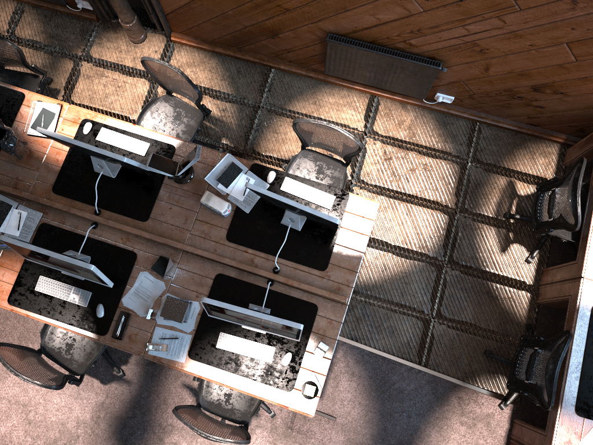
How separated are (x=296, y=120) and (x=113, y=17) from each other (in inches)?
105

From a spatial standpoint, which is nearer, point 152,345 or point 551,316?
point 152,345

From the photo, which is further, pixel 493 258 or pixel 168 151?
pixel 493 258

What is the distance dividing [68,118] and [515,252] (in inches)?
164

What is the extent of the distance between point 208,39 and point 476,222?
3.19 meters

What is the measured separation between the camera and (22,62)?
4.44m

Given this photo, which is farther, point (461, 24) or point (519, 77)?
point (519, 77)

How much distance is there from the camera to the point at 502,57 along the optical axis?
13.4ft

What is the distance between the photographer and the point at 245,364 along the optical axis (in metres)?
3.89

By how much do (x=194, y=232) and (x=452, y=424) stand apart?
2775 mm

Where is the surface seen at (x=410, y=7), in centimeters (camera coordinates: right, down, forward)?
(85, -160, 382)

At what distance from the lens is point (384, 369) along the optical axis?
15.0ft

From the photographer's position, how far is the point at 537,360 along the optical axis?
3.96m

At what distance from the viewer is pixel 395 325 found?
4.67 m

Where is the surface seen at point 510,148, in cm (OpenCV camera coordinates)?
(209, -73, 501)

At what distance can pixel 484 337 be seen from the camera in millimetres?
4642

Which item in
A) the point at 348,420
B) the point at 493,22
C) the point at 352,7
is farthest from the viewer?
the point at 348,420

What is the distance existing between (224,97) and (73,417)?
328 centimetres

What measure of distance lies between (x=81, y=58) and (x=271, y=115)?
206 centimetres

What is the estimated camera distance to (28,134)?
429 cm

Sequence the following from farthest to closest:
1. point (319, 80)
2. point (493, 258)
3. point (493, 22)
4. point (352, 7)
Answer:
point (319, 80)
point (493, 258)
point (352, 7)
point (493, 22)

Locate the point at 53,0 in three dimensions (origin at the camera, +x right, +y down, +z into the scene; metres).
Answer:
(-2.41, -2.21, 5.10)

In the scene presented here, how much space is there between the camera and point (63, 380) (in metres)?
3.80
